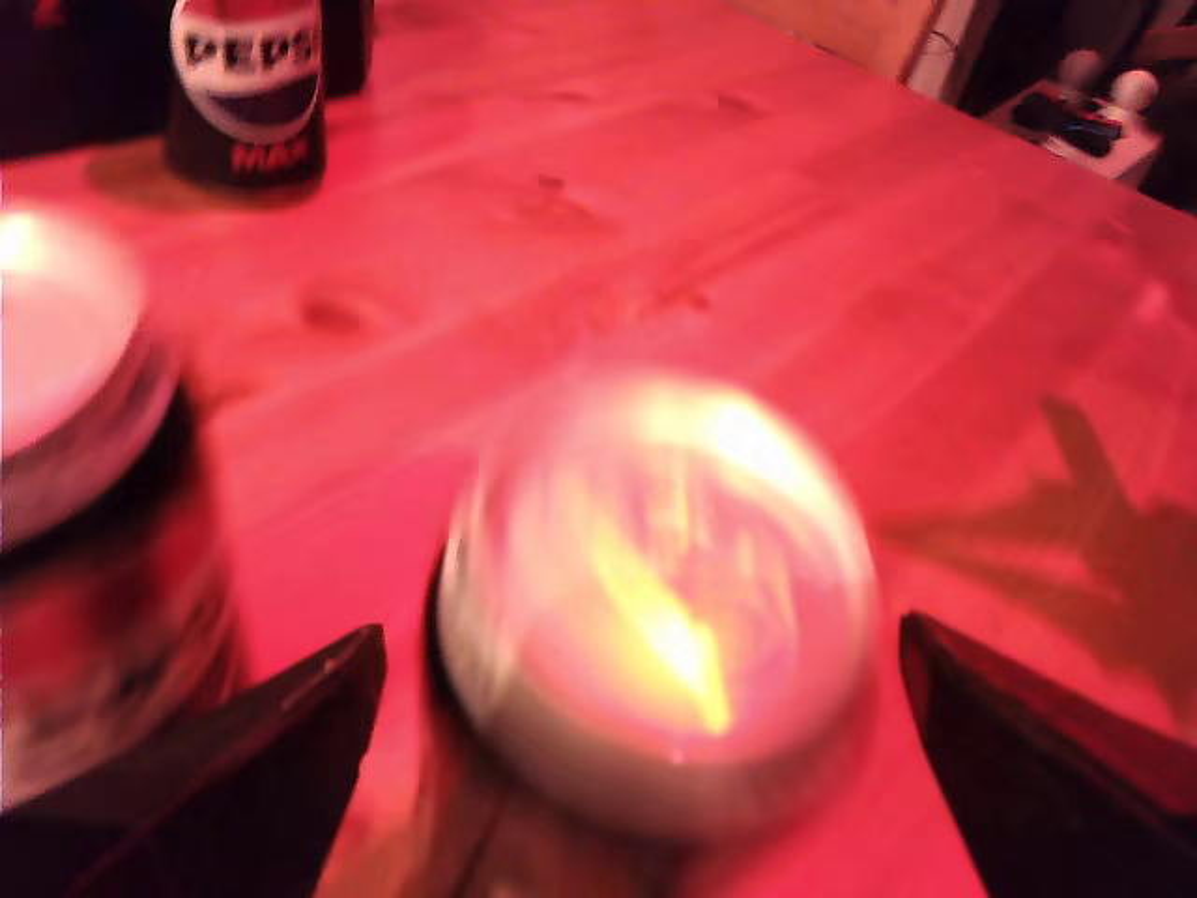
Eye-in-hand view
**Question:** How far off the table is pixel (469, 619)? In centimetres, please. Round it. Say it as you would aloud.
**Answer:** Eleven centimetres

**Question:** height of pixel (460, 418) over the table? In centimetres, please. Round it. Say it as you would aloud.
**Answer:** Zero centimetres

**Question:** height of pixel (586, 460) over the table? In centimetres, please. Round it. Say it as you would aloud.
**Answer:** Twelve centimetres

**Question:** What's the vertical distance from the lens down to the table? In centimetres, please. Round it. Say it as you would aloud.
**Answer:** Twenty centimetres

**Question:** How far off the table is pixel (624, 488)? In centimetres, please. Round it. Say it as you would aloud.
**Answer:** Twelve centimetres

